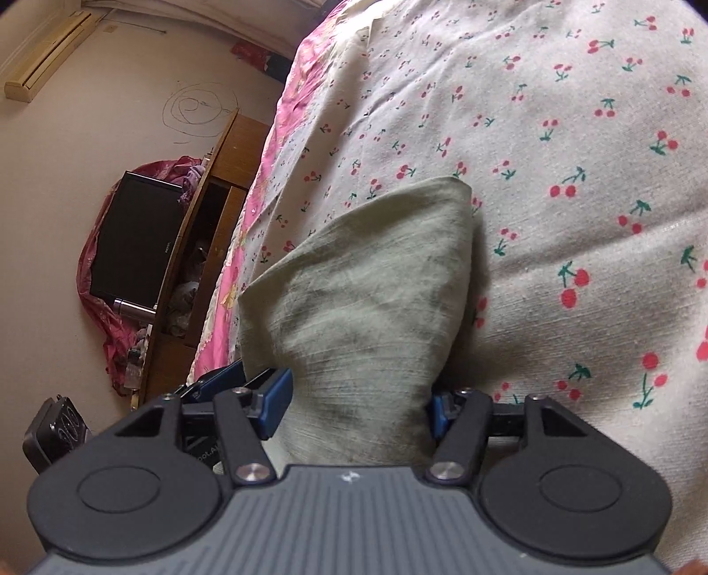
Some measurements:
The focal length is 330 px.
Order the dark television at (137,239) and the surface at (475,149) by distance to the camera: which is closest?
surface at (475,149)

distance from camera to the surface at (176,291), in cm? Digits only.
112.4

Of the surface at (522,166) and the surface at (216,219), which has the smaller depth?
surface at (522,166)

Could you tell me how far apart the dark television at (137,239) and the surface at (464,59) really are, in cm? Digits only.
154.5

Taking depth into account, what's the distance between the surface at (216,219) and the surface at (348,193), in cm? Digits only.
113.9

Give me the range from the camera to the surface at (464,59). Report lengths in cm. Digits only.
18.2

